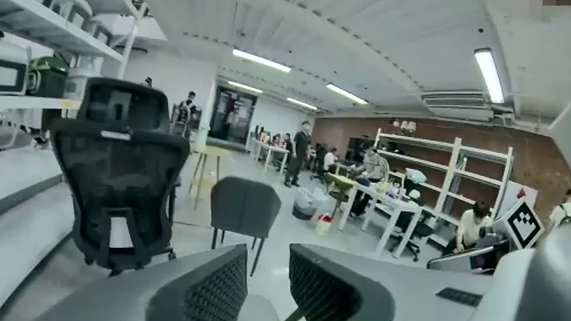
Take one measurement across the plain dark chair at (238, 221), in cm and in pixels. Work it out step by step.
Real size: about 39.4 cm
Opposite edges: (210, 210), (268, 233)
Size in pixels = sqrt((268 - 210)^2 + (233 - 210)^2) = 62 px
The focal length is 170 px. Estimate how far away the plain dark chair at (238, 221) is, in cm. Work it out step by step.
Depth = focal length * real size / size in pixels = 170 * 39.4 / 62 = 108.0 cm
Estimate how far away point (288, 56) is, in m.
3.546
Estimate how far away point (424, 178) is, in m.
2.097
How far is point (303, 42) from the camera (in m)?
2.800
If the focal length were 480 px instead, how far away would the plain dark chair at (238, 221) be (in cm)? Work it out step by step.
Depth = focal length * real size / size in pixels = 480 * 39.4 / 62 = 305.0 cm
